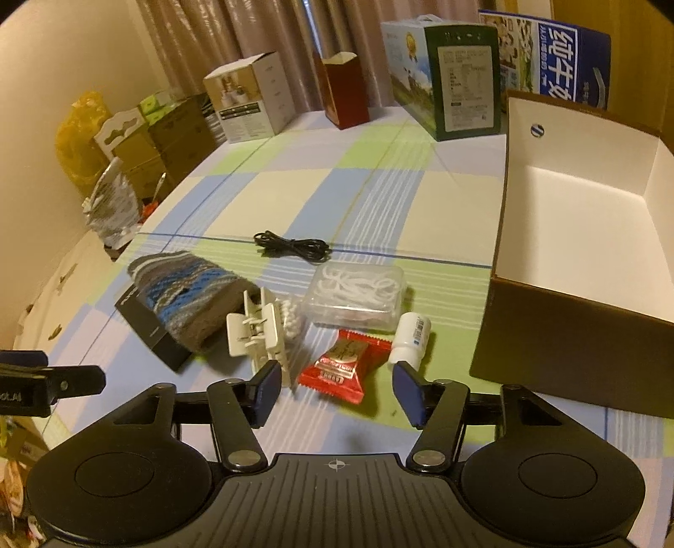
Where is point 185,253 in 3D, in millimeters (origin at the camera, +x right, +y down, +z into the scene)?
(-175, -44, 336)

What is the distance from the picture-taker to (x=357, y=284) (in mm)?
283

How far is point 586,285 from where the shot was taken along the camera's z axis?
23.9cm

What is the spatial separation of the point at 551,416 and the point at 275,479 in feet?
0.234

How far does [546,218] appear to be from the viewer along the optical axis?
304 millimetres

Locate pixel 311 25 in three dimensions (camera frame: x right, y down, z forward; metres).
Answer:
(-0.111, -1.200, 1.040)

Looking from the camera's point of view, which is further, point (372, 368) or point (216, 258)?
point (216, 258)

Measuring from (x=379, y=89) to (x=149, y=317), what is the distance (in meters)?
1.423

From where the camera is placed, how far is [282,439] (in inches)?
8.90

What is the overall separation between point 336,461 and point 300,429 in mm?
189

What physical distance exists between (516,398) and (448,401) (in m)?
0.021

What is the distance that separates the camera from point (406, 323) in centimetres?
24.2

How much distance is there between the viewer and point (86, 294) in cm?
95.3

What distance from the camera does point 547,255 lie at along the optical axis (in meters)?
0.273

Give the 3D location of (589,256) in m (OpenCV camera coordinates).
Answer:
(0.273, -0.037, 0.257)

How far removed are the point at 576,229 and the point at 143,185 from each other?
1421 millimetres

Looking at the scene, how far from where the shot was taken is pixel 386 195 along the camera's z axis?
1.298 feet

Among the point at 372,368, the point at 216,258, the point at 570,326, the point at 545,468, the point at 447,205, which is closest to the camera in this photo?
the point at 545,468

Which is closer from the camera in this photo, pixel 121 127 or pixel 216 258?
pixel 216 258

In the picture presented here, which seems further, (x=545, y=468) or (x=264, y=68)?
(x=264, y=68)

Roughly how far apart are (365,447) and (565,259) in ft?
0.879

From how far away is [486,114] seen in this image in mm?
419

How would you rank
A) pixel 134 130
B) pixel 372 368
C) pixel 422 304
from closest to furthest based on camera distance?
pixel 372 368, pixel 422 304, pixel 134 130
